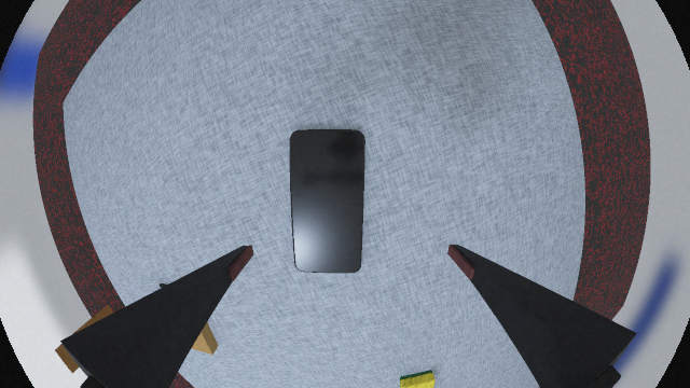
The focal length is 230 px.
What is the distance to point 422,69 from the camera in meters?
0.199

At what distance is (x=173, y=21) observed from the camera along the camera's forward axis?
0.178 meters

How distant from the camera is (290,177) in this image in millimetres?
213

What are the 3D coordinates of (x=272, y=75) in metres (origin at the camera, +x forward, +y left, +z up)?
(0.200, 0.073, 0.119)

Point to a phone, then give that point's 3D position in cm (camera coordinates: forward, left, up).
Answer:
[327, 199], at (21.7, 1.7, -0.6)

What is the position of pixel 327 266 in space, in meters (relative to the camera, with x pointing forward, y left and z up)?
(0.231, 0.019, -0.077)

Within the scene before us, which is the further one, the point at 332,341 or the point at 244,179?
the point at 332,341

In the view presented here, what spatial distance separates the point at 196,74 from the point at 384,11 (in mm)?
219

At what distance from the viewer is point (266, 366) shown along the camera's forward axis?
281 mm

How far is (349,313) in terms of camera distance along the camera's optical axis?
0.832ft

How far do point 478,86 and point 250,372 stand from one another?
534mm

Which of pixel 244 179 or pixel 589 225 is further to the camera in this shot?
pixel 589 225

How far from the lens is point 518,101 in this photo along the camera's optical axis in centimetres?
20.2

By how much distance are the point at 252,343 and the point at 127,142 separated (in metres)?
0.342

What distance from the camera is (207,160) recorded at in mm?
217

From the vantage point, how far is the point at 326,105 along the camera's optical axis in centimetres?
20.7

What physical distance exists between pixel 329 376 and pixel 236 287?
0.211 m
